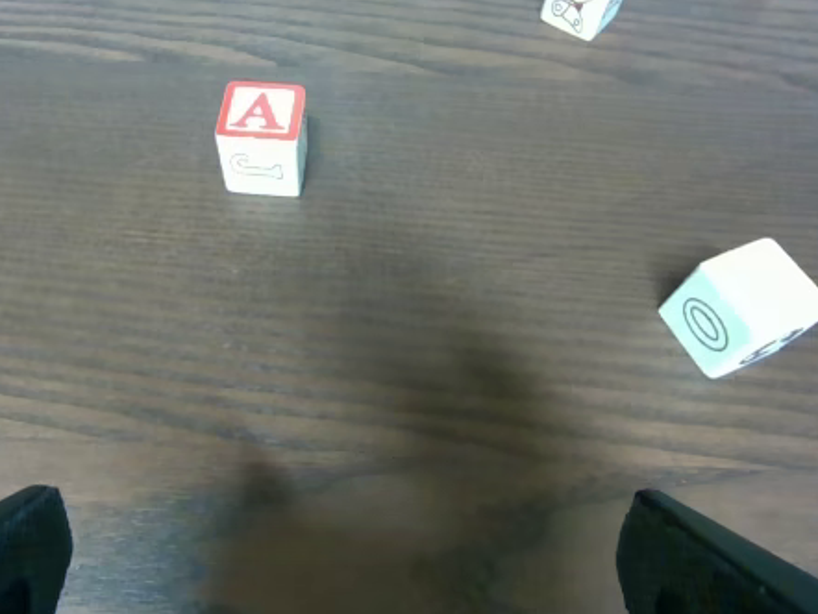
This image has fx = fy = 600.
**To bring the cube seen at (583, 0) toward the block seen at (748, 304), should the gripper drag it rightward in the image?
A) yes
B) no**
A

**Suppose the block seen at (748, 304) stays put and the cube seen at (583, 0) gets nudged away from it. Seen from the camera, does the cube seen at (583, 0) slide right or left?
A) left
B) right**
A

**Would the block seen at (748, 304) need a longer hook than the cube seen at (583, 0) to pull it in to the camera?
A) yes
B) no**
B

